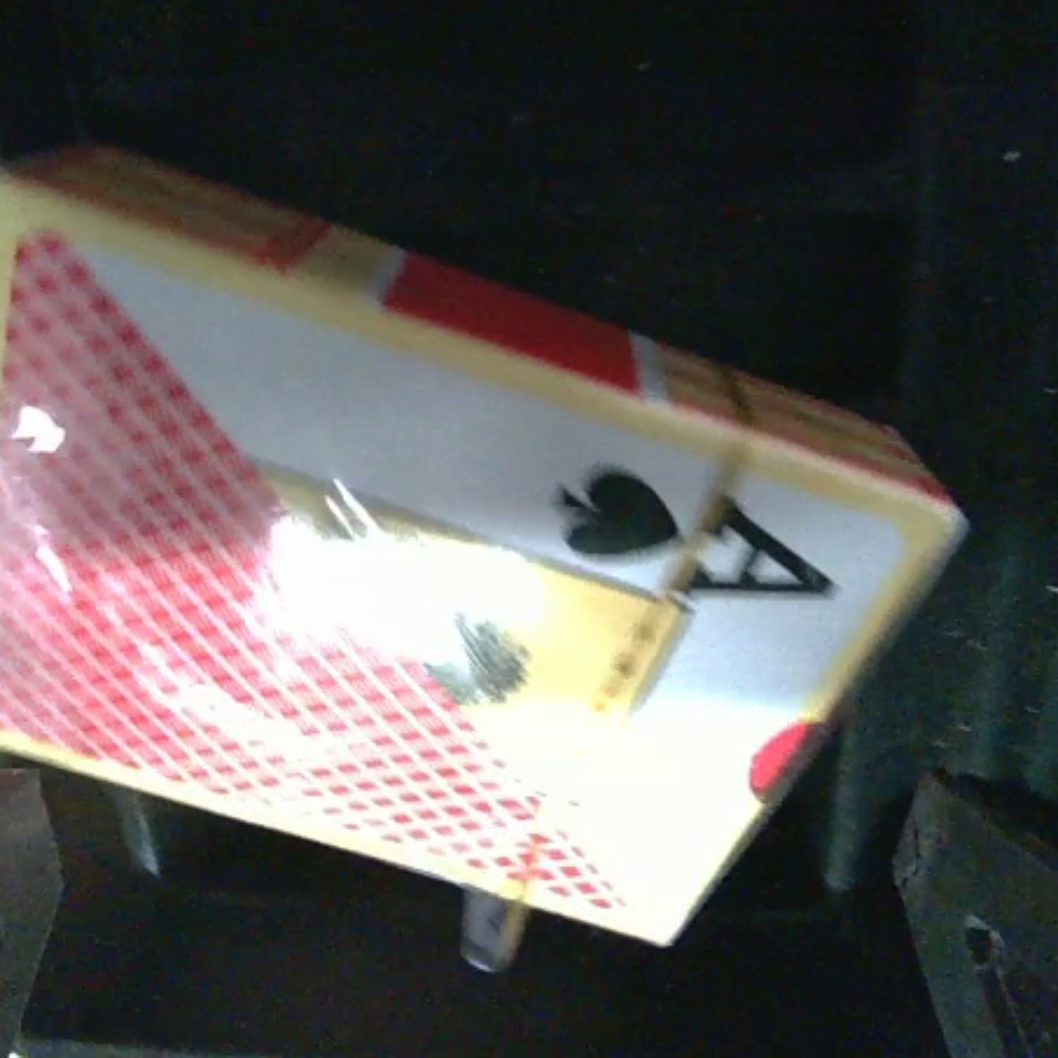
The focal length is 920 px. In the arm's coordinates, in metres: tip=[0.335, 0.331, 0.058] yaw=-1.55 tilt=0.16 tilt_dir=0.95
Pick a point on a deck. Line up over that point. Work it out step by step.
Deck: at (400, 615)
Where the gripper would land: (488, 782)
Offset right in the image ≈ -0.010 m
Offset up in the image ≈ 0.021 m
Image right, in the arm's axes = (cos(yaw), sin(yaw)) = (cos(-1.55), sin(-1.55)) = (0.021, -1.000)
Image up, in the arm's axes = (-sin(yaw), cos(yaw)) = (1.000, 0.021)
Move = offset right × image right + offset up × image up = -0.010 × (0.021, -1.000) + 0.021 × (1.000, 0.021) = (0.021, 0.010) m
New position = tip + move = (0.335, 0.331) + (0.021, 0.010) = (0.356, 0.341) m
Length of the move = √(0.021² + 0.010²) = 0.023 m
Lined up before the move (within 0.02 m)? 0.023 ≥ 0.02, so no
